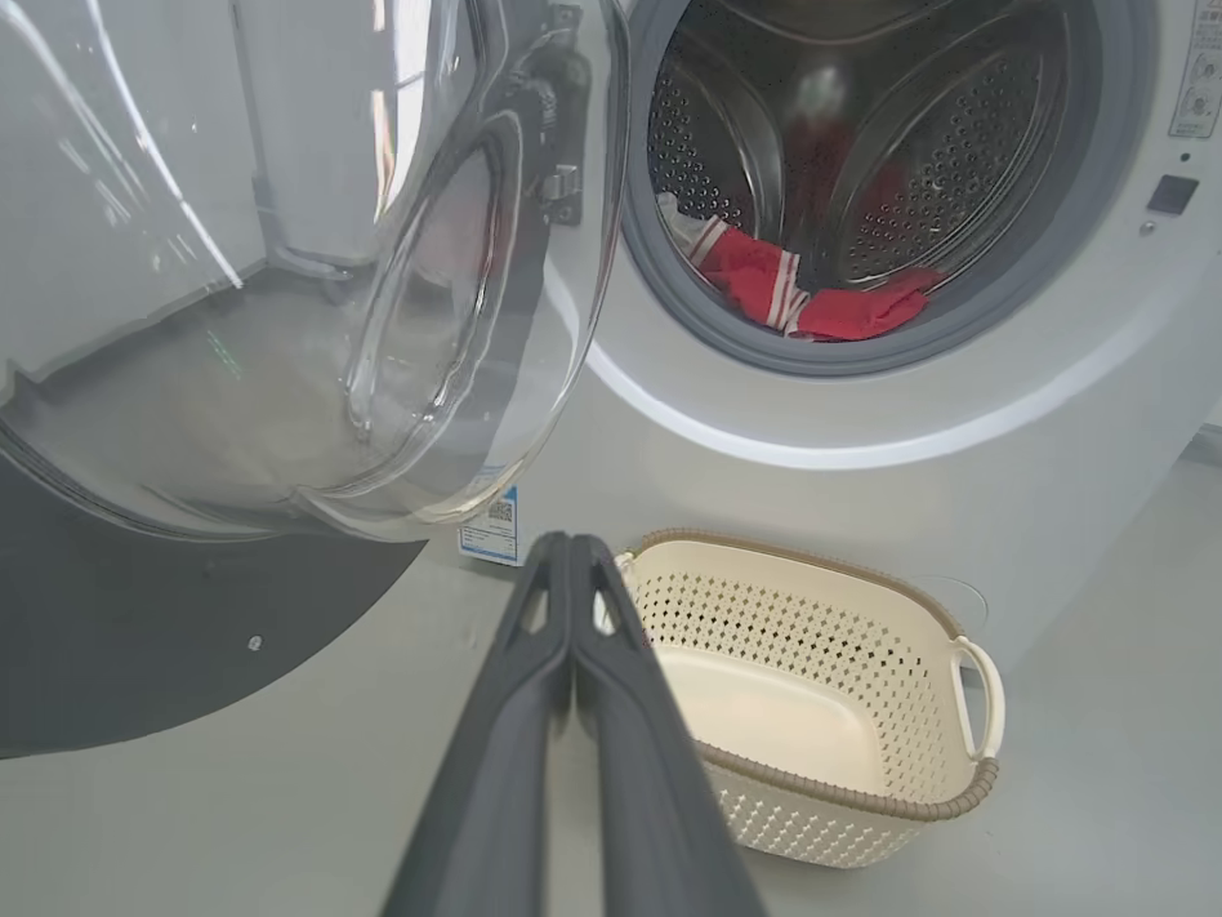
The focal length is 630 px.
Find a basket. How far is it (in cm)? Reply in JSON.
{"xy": [808, 650], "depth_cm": 59.9}
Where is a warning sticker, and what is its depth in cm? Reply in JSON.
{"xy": [1204, 106], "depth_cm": 34.0}
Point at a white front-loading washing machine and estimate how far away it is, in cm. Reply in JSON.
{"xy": [1111, 145], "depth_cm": 36.1}
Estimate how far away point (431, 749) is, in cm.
53.7
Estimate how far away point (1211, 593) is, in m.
0.781
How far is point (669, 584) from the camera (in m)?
0.591
